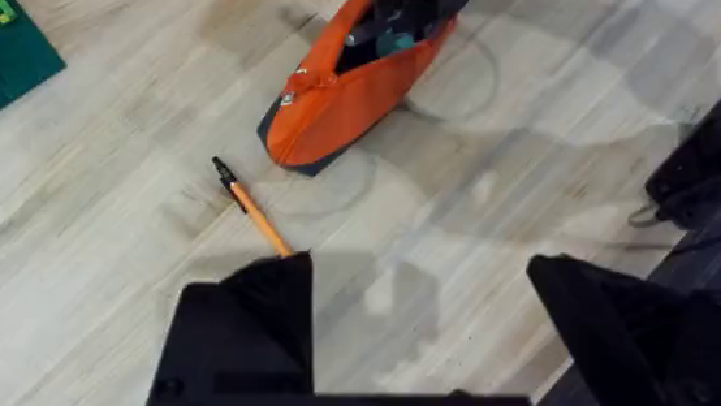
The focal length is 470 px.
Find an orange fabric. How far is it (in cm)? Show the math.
Location: (341, 102)
Edges: (313, 49), (390, 109)
Size in the image = sqrt((390 - 313)**2 + (109 - 49)**2) = 98 px
Physical size ~ 9.3 cm
Depth = focal length * physical size / size in the image = 470 * 9.3 / 98 = 44.6 cm
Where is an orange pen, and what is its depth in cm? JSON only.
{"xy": [232, 185], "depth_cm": 46.9}
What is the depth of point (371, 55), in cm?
43.2
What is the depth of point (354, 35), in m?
0.412
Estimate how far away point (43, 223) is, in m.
0.457
